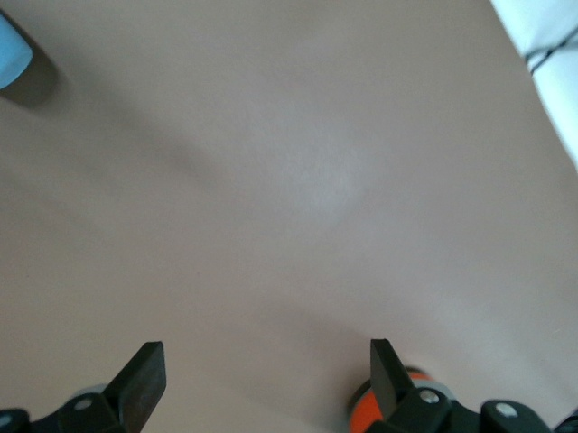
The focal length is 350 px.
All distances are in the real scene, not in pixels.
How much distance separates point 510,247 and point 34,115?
688mm

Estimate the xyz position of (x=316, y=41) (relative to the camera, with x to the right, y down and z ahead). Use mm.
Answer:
(29, -207, 406)

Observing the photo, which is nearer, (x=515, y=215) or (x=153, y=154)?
(x=153, y=154)

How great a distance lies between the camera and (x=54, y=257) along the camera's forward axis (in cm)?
41.7

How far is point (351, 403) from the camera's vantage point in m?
0.610

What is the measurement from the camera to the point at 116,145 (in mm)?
393

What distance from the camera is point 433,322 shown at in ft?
1.940

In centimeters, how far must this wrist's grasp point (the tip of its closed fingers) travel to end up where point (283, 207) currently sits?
30.8

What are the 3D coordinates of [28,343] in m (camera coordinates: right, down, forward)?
(-0.336, 0.160, 0.442)

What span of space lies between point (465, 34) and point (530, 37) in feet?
0.327

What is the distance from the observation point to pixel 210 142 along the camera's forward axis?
41.6 cm

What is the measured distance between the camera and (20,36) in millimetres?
320

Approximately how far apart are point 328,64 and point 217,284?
0.317 metres

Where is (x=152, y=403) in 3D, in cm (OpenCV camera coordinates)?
(-5.5, 7.3, 13.6)

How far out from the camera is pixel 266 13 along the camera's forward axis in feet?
1.261

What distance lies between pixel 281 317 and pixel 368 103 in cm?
32.4

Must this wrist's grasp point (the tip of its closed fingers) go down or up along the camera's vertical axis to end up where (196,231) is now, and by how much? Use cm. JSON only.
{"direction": "up", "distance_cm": 4.3}

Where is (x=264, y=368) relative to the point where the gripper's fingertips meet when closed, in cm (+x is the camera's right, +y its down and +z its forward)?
(-3.1, 17.5, 37.8)

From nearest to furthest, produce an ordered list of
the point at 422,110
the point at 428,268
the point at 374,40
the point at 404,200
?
the point at 374,40 → the point at 422,110 → the point at 404,200 → the point at 428,268

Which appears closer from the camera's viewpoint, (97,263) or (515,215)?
(97,263)

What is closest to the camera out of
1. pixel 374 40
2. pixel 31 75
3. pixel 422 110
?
pixel 31 75

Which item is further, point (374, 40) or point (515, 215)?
point (515, 215)

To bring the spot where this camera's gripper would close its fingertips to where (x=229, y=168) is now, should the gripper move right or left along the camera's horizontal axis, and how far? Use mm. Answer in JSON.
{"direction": "left", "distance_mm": 65}

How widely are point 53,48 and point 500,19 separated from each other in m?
0.525

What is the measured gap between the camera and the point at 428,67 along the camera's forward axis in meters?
0.445

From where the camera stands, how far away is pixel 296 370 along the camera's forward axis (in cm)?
55.8

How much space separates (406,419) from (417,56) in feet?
1.474
